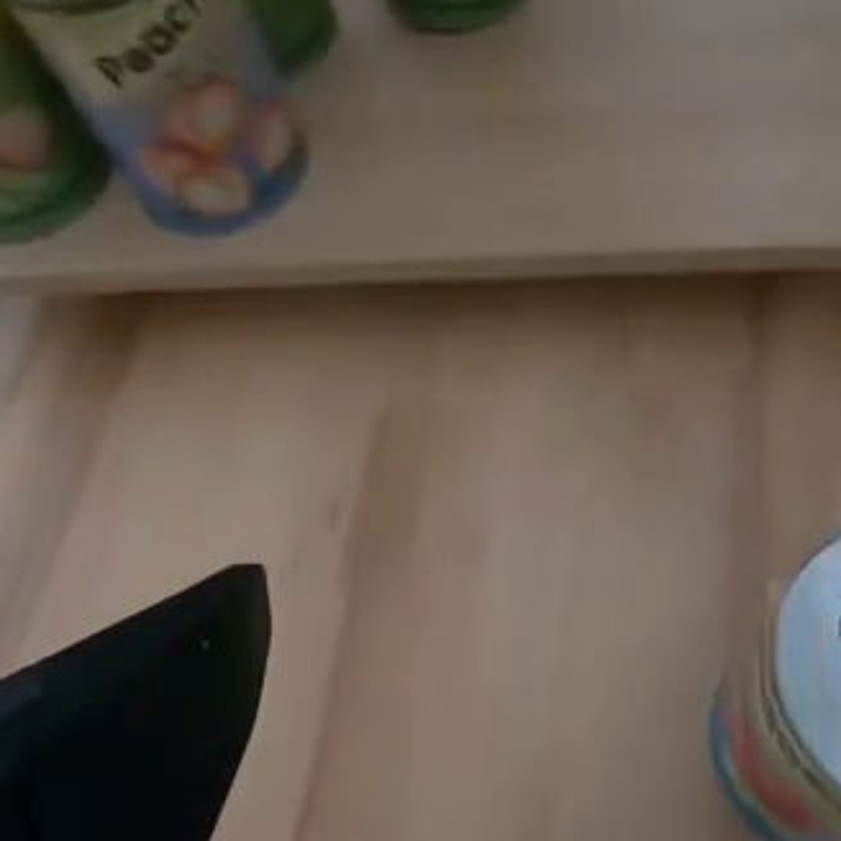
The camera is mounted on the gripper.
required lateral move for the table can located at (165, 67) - left
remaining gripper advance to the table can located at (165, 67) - 169 millimeters
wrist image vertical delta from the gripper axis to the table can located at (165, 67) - up 84 millimeters
